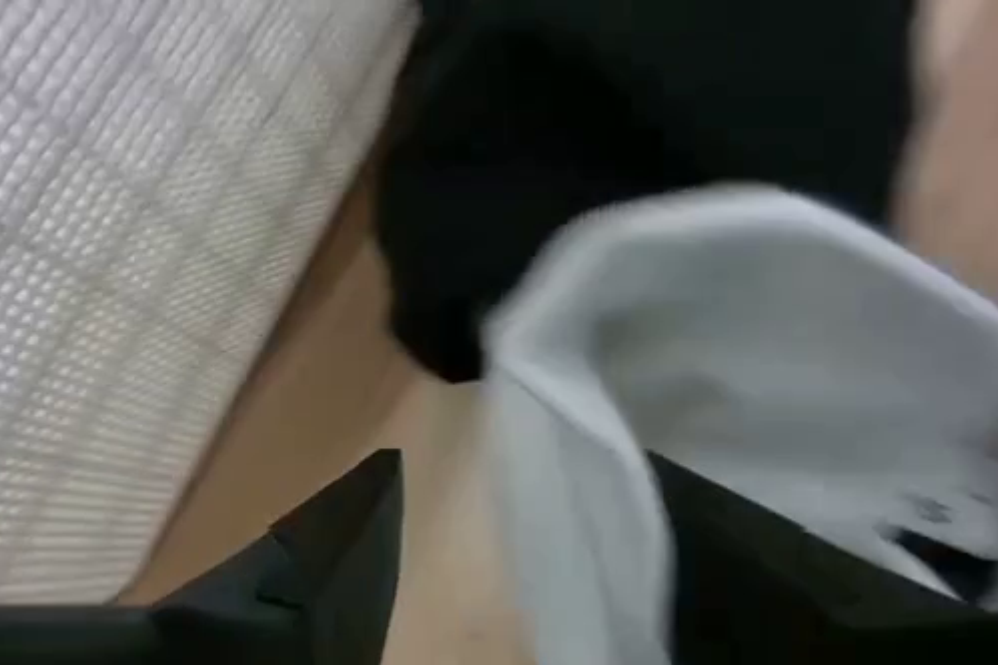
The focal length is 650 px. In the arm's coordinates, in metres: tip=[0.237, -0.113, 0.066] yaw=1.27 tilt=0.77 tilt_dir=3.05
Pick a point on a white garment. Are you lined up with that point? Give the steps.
White garment: at (760, 361)
Spot straight below the gripper: (504, 480)
Offset right in the image ≈ 0.043 m
Offset up in the image ≈ 0.016 m
Image right, in the arm's axes = (cos(yaw), sin(yaw)) = (cos(1.27), sin(1.27)) = (0.296, 0.955)
Image up, in the arm's axes = (-sin(yaw), cos(yaw)) = (-0.955, 0.296)
Move = offset right × image right + offset up × image up = 0.043 × (0.296, 0.955) + 0.016 × (-0.955, 0.296) = (-0.003, 0.046) m
Target = tip + move = (0.237, -0.113) + (-0.003, 0.046) = (0.234, -0.067) m
Distance to move = √((-0.003)² + 0.046²) = 0.046 m
Lined up (within 0.02 m)? 0.046 ≥ 0.02, so no
